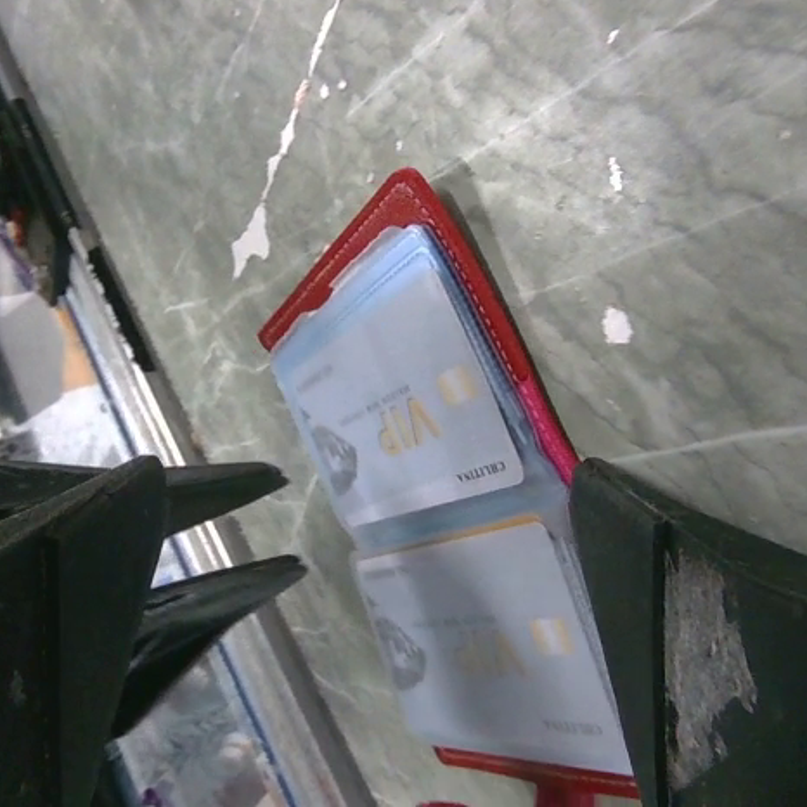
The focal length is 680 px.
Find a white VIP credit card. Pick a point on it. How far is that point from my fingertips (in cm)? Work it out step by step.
Where the fingertips would meet: at (379, 463), depth: about 14.9 cm
White VIP credit card: at (482, 643), depth: about 17.7 cm
Ahead = object depth - fingertip depth = 17.7 - 14.9 = 2.8 cm
Right of the fingertips: about 2.6 cm
Down from the fingertips: about 5.0 cm
Total distance = sqrt(ahead^2 + right^2 + down^2) = sqrt(2.8^2 + 2.6^2 + 5.0^2) = 6.3 cm
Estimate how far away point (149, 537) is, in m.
0.14
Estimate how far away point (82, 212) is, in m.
0.41
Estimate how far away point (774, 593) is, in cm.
7.0
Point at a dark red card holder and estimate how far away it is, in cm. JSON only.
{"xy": [406, 201], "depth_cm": 16.1}
